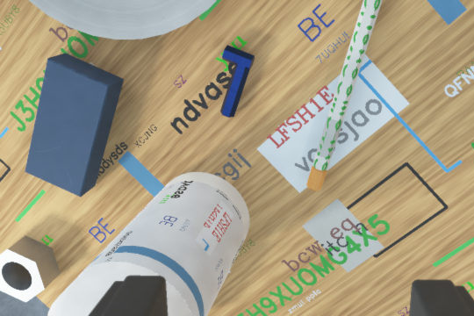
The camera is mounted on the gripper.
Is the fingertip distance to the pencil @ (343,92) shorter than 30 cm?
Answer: yes
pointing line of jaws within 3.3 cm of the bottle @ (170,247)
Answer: no
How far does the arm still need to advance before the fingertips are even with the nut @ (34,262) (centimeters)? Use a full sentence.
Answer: Counting only the direction the gripper points, the nut @ (34,262) is ahead of the jaw tips by 23.8 cm.
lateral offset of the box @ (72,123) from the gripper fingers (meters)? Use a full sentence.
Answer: The side-to-side move that centers the gripper on the box @ (72,123) is 0.134 m to the left.
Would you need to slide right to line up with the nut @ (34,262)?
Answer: no
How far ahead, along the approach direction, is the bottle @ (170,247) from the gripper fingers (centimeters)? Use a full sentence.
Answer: The gripper's remaining advance to be level with the bottle @ (170,247) is 14.3 cm.
